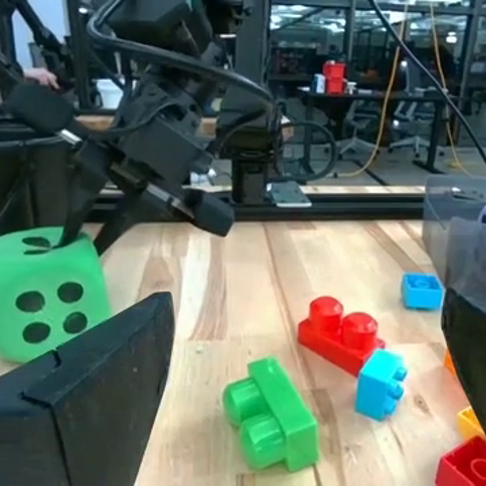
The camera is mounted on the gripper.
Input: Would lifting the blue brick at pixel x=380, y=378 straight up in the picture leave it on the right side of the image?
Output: yes
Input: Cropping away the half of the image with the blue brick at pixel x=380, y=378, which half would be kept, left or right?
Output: left
